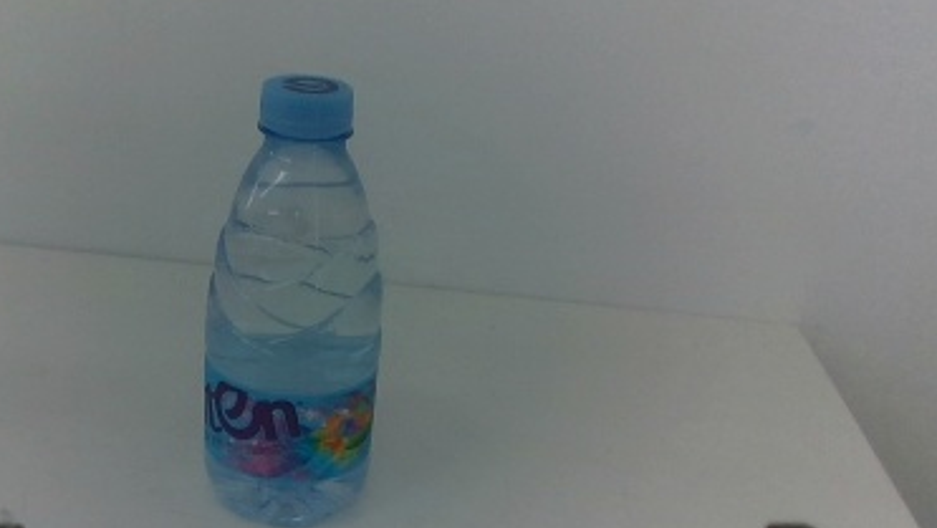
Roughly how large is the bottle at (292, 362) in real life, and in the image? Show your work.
True size ≈ 16.8 cm
Endpoints: (292, 77), (292, 526)
Size in pixels = 526 - 77 = 449 px
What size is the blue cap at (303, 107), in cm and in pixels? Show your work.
True size ≈ 3.0 cm
Endpoints: (261, 107), (352, 107)
Size in pixels = 352 - 261 = 91 px
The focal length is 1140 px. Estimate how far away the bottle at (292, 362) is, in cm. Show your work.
Distance = focal length × true size / size in pixels = 1140 × 16.8 / 449 = 42.7 cm
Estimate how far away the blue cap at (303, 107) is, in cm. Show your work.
Distance = focal length × true size / size in pixels = 1140 × 3.0 / 91 = 37.6 cm
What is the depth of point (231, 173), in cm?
65.2
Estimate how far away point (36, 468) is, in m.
0.47
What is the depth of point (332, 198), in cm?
39.5
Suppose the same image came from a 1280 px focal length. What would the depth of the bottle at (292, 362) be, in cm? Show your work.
Distance = focal length × true size / size in pixels = 1280 × 16.8 / 449 = 47.9 cm
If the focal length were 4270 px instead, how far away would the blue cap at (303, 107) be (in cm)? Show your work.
Distance = focal length × true size / size in pixels = 4270 × 3.0 / 91 = 140.8 cm
